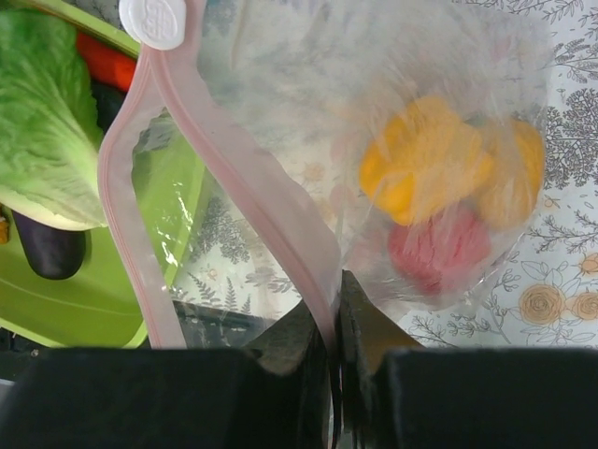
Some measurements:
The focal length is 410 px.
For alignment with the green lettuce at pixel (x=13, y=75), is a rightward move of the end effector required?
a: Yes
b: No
b
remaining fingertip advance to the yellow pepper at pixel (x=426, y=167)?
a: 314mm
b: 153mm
b
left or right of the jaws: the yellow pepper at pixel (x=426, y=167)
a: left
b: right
b
